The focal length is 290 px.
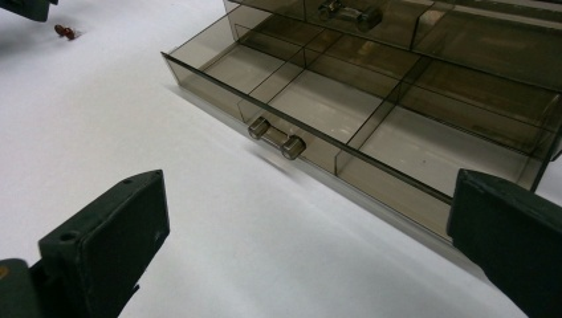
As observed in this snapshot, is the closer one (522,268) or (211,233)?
(522,268)

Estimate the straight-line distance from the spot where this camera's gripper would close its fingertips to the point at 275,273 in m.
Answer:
0.048

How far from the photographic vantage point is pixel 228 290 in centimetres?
12.6

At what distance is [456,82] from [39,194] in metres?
0.249

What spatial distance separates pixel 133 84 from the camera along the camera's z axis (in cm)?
23.8

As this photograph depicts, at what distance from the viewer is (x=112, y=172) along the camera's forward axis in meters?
0.179

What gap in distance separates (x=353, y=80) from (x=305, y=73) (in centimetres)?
3.9

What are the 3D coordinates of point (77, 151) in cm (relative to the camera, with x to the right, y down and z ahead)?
(-13.9, -0.5, 19.5)

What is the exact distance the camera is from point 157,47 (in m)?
0.272

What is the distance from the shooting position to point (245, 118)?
18.2cm

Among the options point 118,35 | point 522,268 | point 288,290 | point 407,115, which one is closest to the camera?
point 522,268

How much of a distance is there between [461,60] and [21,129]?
299 millimetres

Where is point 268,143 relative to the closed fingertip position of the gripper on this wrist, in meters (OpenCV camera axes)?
(-0.015, -0.015, 0.046)

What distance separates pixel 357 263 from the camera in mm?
126

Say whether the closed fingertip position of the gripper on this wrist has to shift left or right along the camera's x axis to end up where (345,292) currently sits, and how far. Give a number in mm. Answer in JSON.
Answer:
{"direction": "right", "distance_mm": 18}

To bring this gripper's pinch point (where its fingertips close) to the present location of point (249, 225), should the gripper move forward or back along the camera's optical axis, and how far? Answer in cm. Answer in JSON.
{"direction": "forward", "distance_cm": 3.2}

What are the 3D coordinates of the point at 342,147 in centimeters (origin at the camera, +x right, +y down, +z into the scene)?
(2.8, -0.5, 13.0)

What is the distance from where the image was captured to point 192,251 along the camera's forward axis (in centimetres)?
14.0

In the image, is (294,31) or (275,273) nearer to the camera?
(275,273)

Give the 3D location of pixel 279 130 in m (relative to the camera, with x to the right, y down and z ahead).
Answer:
(-0.001, -0.015, 0.158)

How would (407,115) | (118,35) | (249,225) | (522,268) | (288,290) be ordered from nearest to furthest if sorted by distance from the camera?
(522,268)
(288,290)
(249,225)
(407,115)
(118,35)

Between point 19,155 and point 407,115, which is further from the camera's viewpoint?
point 19,155

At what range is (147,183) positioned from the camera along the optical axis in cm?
7.3

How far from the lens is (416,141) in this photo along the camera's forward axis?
0.162 m

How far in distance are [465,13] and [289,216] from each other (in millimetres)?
121

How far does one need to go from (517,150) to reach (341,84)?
107 mm

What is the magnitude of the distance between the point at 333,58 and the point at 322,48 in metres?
0.010
